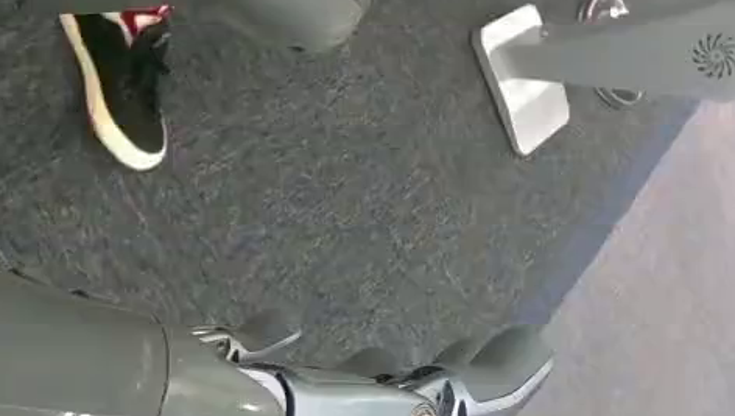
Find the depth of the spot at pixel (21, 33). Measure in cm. 93.5 cm
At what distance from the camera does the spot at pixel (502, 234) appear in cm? 165.1 cm
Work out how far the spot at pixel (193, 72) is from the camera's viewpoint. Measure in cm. 111.8 cm
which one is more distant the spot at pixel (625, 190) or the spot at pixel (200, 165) the spot at pixel (625, 190)
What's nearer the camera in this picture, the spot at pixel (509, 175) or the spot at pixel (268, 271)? the spot at pixel (268, 271)
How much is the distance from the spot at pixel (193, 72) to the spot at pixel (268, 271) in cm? 36.2 cm
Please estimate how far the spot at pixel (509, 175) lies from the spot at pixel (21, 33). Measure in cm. 115.2 cm
